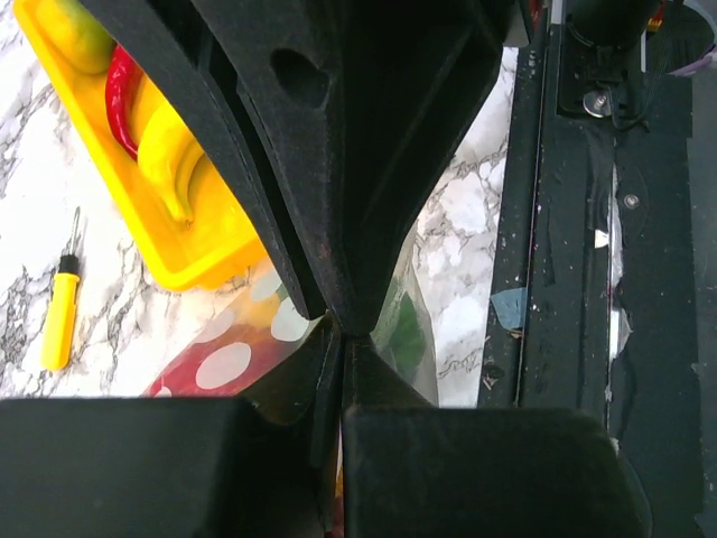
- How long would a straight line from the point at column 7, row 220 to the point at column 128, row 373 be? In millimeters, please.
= 210
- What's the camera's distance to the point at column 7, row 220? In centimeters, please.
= 42.0
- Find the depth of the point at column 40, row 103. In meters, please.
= 0.464
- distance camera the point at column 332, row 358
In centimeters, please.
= 10.5
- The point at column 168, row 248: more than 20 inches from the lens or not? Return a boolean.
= false
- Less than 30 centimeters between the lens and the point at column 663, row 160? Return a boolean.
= false
